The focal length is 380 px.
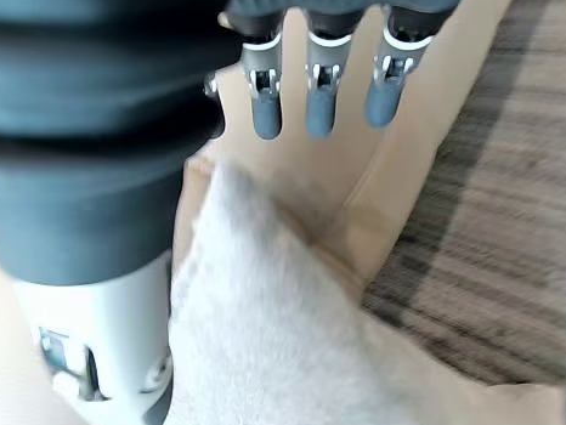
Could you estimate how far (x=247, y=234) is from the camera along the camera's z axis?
0.169 metres

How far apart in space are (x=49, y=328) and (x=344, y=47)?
0.444ft

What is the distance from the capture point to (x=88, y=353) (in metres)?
0.067

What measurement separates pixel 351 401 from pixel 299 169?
145mm

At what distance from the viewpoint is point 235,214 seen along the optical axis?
0.168m

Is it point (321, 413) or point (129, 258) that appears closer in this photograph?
point (129, 258)

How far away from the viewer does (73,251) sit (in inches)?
2.18

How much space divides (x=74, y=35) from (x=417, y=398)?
0.214 m

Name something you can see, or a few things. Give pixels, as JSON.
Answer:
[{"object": "cushion", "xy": [288, 386]}]

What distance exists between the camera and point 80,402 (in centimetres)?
7.4

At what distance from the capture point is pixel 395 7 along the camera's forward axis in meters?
0.112

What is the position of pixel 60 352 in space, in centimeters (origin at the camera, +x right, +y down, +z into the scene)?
(-4.1, 2.6, 6.7)

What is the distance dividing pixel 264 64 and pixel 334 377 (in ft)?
0.445

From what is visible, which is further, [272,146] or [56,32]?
[272,146]

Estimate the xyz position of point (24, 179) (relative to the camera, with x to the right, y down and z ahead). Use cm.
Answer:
(-3.4, -0.4, 4.7)

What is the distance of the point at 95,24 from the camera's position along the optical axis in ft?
0.140

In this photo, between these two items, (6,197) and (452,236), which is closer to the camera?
(6,197)

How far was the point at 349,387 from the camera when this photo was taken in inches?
6.95
